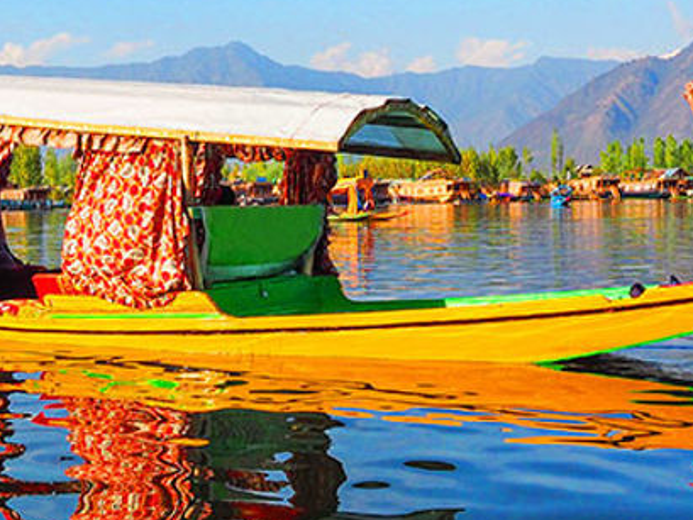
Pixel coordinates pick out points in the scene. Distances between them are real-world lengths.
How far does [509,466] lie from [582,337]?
3.53 m

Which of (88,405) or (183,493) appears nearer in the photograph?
(183,493)

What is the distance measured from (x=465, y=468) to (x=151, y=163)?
5.92 meters

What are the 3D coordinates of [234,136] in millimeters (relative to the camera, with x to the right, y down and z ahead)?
(-1114, -1238, 12102)

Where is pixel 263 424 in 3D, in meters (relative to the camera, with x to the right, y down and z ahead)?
(-0.68, 1.35, 10.00)

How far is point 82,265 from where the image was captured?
13718 millimetres

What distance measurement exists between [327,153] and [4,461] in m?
5.97

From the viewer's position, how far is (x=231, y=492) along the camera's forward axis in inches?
306

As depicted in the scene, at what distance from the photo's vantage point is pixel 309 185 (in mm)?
15019

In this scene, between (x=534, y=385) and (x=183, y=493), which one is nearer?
(x=183, y=493)

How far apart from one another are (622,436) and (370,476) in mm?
2366

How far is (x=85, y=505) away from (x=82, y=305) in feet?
21.2

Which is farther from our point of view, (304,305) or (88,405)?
(304,305)

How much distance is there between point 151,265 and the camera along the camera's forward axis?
13.3 meters

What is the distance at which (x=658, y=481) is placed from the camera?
311 inches

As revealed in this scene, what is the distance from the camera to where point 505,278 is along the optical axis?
86.8 feet

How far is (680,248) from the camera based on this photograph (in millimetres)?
39130

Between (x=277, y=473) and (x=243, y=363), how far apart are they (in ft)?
15.0

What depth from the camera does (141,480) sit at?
810 centimetres

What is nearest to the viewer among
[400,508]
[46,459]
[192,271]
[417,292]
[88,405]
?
[400,508]

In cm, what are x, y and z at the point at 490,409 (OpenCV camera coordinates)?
(126, 130, 1061)

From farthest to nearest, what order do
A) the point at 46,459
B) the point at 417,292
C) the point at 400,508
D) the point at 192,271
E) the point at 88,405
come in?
the point at 417,292, the point at 192,271, the point at 88,405, the point at 46,459, the point at 400,508

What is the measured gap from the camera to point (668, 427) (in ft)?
32.1
